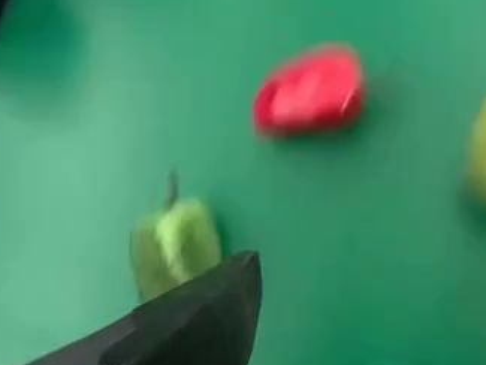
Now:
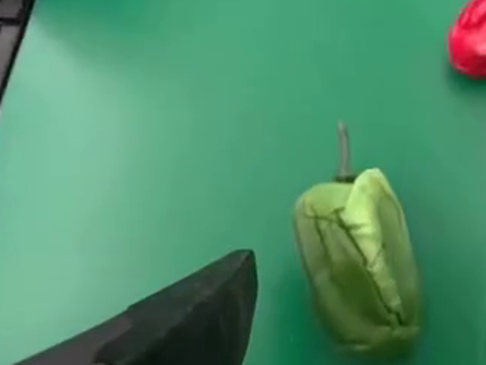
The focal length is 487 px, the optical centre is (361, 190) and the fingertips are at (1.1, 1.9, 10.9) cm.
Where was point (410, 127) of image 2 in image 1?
[233, 168]
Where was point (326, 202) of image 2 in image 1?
[152, 223]
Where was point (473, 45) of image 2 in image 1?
[269, 111]
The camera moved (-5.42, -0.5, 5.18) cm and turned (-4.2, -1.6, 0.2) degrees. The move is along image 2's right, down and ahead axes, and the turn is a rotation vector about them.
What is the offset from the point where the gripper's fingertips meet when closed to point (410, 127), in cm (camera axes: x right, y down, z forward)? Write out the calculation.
Match in image 1: (233, 168)
Lens distortion: small
With the camera's turn undone = (233, 168) rotated by (4.2, 1.6, -0.2) degrees = (247, 133)
Shift in x = 247 - 410 = -163 px
Pixels from centre = 247 - 361 = -114 px
Depth = (focal length * move right - pixels from centre * move ahead) / shift = (487 * (-5.42) - (-114) * 5.18) / (-163) = (-2639.54 - (-590.52)) / (-163) = -2049.02 / (-163) = 12.6 cm
Right of the camera = (x - centre x) * depth / focal length = (410 - 361) * 12.6 / 487 = 1.3 cm
Down from the camera = (y - centre y) * depth / focal length = (127 - 190) * 12.6 / 487 = -1.6 cm
From the fingertips = (right, down, depth) - fingertips = (1.3, -1.6, 12.6) - (1.1, 1.9, 10.9) = (0.2, -3.5, 1.7) cm
Is that point where the fingertips would close? no
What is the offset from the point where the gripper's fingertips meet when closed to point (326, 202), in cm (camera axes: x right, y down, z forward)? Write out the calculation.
Match in image 1: (152, 223)
Lens distortion: small
With the camera's turn undone = (152, 223) rotated by (4.2, 1.6, -0.2) degrees = (168, 188)
Shift in x = 168 - 326 = -158 px
Pixels from centre = 168 - 361 = -193 px
Depth = (focal length * move right - pixels from centre * move ahead) / shift = (487 * (-5.42) - (-193) * 5.18) / (-158) = (-2639.54 - (-999.74)) / (-158) = -1639.8 / (-158) = 10.4 cm
Right of the camera = (x - centre x) * depth / focal length = (326 - 361) * 10.4 / 487 = -0.7 cm
Down from the camera = (y - centre y) * depth / focal length = (202 - 190) * 10.4 / 487 = 0.3 cm
From the fingertips = (right, down, depth) - fingertips = (-0.7, 0.3, 10.4) - (1.1, 1.9, 10.9) = (-1.8, -1.6, -0.5) cm
Is that point where the fingertips would close? maybe
